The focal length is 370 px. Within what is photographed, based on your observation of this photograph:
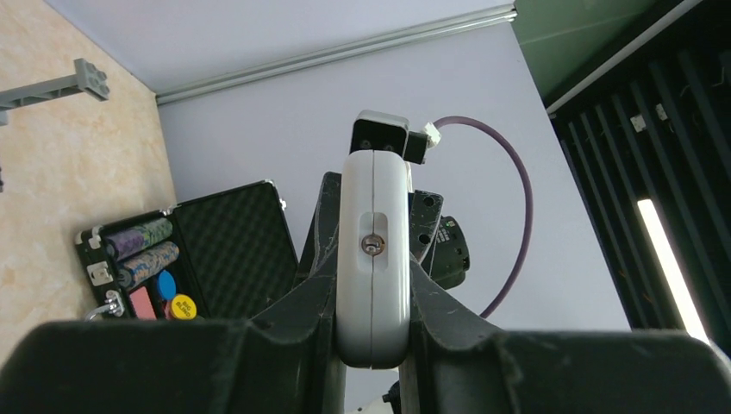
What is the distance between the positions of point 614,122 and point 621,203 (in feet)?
1.639

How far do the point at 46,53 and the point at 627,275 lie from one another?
2.875m

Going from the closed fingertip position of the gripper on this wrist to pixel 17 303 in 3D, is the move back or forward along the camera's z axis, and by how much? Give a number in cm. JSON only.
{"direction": "forward", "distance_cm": 23.7}

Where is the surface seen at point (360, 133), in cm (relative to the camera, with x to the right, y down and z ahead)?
(-0.8, -5.6, 28.4)

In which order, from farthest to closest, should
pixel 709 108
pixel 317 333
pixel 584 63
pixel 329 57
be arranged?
1. pixel 584 63
2. pixel 709 108
3. pixel 329 57
4. pixel 317 333

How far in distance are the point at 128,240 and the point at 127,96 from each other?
36.4cm

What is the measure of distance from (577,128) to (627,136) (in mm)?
457

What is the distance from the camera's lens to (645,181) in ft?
6.666

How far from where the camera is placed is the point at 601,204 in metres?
2.451

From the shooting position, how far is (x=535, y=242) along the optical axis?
2.950 feet

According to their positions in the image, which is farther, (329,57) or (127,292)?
(329,57)

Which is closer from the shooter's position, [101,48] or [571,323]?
[101,48]

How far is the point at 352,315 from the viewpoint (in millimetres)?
94

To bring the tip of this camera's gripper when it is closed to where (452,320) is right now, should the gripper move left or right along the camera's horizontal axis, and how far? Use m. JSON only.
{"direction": "right", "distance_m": 0.018}

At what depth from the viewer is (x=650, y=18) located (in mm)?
1612

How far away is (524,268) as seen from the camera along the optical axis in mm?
888

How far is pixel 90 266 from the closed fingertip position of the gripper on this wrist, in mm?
499

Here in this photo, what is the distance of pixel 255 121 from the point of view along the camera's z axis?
0.935m

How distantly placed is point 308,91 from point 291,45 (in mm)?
116

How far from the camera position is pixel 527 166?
931 millimetres

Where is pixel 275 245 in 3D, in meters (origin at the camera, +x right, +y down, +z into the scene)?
(-0.202, 0.080, 0.784)

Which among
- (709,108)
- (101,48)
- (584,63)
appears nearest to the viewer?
(101,48)

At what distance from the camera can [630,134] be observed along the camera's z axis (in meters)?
2.061

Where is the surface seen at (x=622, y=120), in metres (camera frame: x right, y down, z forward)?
(1.416, -0.489, 2.078)

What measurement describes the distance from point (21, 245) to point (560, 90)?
8.330 ft

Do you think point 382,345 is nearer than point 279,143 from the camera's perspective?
Yes

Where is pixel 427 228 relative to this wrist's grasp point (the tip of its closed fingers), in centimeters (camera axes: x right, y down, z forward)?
(3.7, -0.5, 9.8)
